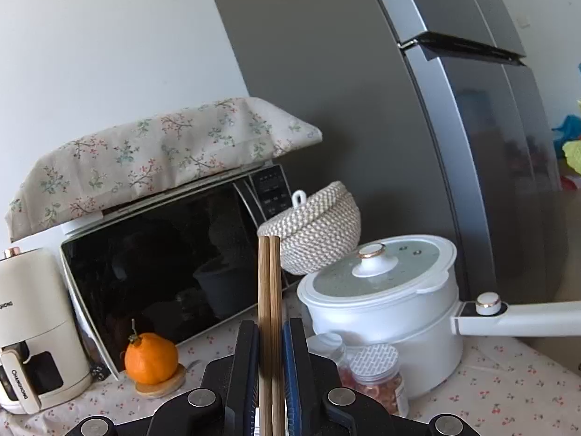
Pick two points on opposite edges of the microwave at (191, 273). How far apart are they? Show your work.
True span ≈ 26.8 cm
Edges: (151, 196), (218, 324)
Apparent span = √((218 - 151)² + (324 - 196)²) = 144 px
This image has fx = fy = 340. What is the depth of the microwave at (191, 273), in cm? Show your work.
Distance = focal length × true span / apparent span = 340 × 26.8 / 144 = 63.3 cm
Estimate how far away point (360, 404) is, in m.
0.073
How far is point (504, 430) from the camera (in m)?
0.291
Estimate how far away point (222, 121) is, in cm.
62.0
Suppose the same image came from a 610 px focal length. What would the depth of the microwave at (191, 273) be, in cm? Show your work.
Distance = focal length × true span / apparent span = 610 × 26.8 / 144 = 113.5 cm
